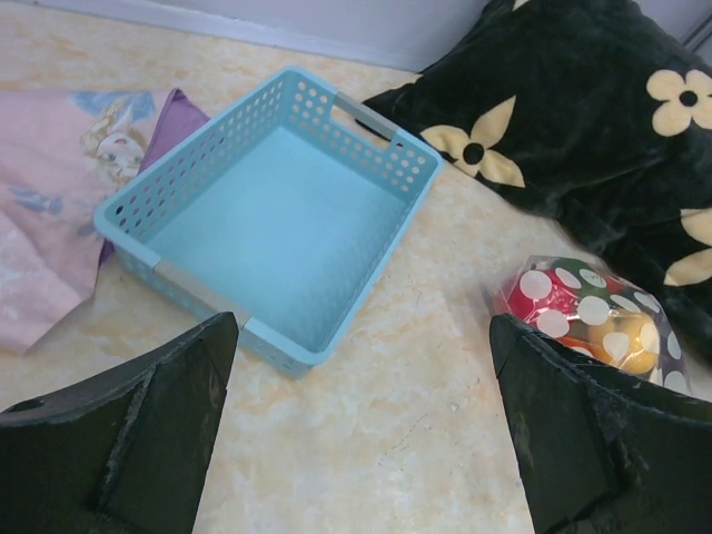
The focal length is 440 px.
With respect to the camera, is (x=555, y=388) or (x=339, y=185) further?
(x=339, y=185)

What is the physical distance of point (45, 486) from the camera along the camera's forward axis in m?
0.062

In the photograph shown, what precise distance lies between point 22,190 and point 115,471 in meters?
0.376

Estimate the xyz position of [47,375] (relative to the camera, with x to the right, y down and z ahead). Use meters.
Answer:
(-0.242, 0.083, 0.331)

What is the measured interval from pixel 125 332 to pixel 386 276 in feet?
0.857

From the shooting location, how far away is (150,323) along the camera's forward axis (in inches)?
14.82

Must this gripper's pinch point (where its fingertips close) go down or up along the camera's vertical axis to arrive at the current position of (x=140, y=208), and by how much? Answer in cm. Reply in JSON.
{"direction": "up", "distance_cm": 7.0}

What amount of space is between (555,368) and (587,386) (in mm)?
13

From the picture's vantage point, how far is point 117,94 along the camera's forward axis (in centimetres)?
45.3

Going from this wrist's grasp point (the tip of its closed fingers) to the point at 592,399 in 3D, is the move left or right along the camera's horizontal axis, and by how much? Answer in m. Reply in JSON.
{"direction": "right", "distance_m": 0.043}

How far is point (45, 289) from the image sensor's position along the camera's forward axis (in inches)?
12.33

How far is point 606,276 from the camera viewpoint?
468 mm

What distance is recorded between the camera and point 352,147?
525mm

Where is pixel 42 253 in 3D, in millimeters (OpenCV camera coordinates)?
(-249, -11, 335)

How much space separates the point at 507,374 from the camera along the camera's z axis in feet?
0.427

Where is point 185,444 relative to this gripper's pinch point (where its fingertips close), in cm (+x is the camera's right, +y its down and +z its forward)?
(-4.5, 2.5, -4.2)

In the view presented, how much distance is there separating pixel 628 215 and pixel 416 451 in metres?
0.419

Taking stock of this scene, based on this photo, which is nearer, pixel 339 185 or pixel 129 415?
pixel 129 415

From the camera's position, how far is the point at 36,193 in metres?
0.359

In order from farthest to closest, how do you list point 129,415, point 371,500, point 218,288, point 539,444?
point 218,288 > point 371,500 > point 539,444 > point 129,415

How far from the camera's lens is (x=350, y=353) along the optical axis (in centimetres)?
42.3

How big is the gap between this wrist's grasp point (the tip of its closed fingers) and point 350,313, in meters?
0.203

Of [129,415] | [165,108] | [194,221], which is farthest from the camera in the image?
[165,108]

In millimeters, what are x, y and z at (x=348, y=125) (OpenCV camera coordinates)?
(-18, -196, 598)

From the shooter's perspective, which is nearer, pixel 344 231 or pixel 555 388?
pixel 555 388

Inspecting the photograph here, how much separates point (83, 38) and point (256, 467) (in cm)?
54.0

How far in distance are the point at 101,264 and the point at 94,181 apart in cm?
8.0
